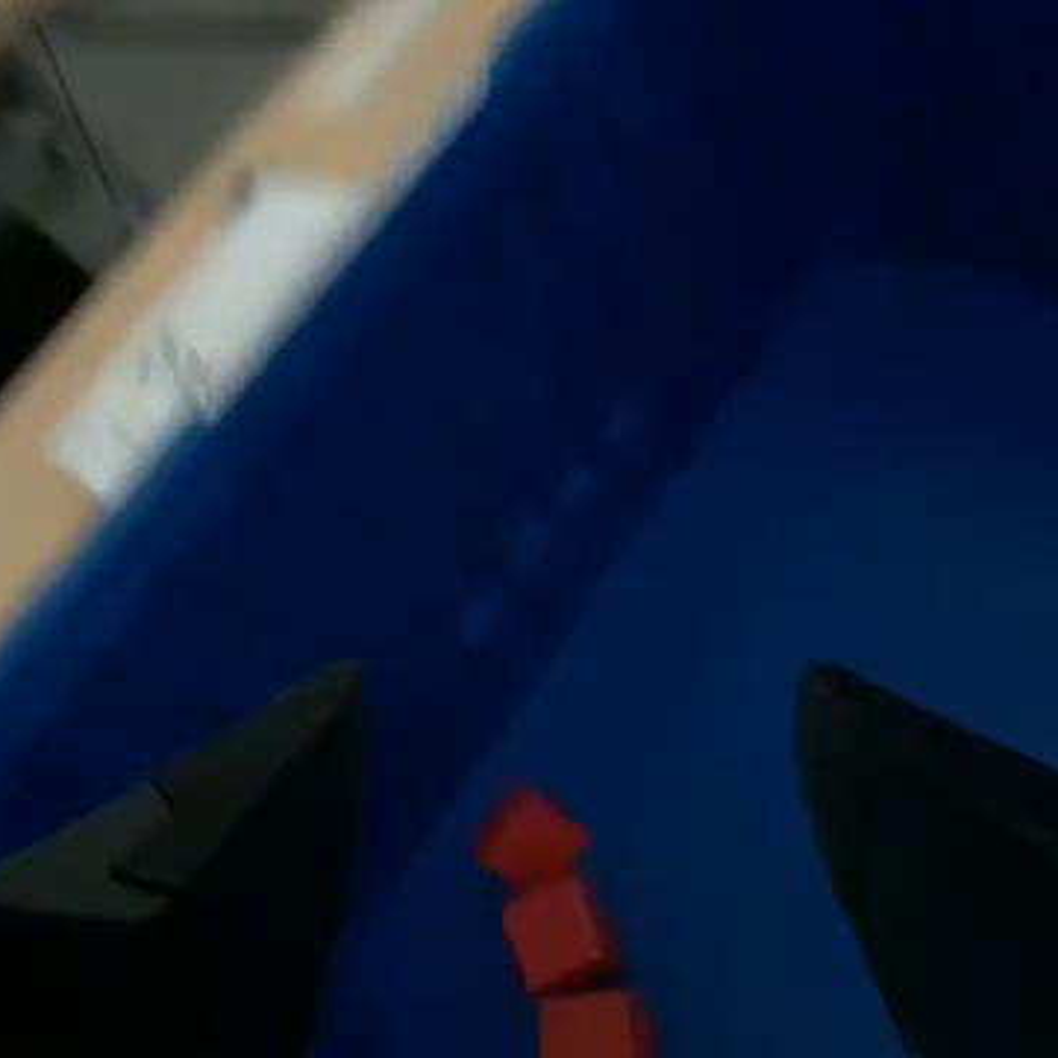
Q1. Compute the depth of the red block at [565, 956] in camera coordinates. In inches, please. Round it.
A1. 12 inches

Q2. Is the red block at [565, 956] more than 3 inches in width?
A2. no

